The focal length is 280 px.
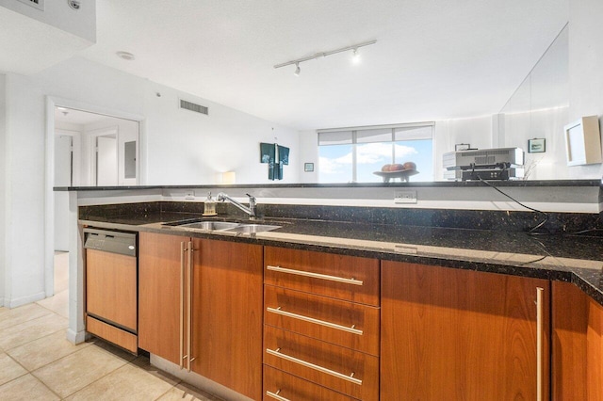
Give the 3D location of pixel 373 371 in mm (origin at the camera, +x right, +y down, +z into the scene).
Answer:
(259, 614, 995)

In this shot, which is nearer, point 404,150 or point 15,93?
point 15,93

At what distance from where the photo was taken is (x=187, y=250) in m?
1.42

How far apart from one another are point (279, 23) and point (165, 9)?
96 cm

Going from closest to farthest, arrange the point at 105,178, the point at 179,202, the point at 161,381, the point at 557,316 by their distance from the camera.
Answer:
the point at 557,316 → the point at 161,381 → the point at 179,202 → the point at 105,178

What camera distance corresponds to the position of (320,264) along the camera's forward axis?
1078mm

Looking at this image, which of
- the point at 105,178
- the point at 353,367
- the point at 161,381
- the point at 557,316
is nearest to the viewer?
the point at 557,316

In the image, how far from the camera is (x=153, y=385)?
5.11ft

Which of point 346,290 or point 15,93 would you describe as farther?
point 15,93

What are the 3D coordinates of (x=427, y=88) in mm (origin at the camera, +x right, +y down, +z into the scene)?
(1893, -1695, 4168)

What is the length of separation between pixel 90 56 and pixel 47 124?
895 millimetres

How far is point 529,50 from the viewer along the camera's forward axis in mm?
3021

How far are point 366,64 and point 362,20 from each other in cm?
92

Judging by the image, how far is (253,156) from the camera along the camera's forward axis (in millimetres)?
5902

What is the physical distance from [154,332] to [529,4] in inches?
145

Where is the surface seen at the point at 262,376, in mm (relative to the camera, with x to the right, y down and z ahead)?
(-175, 791, 1240)

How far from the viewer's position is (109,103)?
3291mm

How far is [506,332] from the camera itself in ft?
2.67

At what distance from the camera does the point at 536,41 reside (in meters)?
2.84

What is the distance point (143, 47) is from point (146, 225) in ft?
7.54

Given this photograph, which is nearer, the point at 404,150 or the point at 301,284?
the point at 301,284

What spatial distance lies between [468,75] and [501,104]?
1.74 metres

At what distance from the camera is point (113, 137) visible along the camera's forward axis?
5160mm
